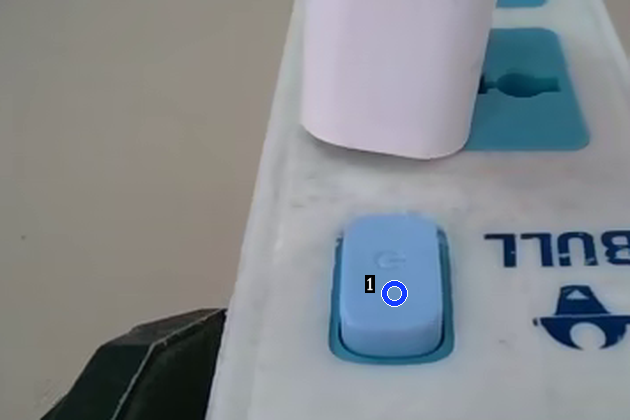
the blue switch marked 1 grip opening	1.1 centimeters
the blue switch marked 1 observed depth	7.4 centimeters
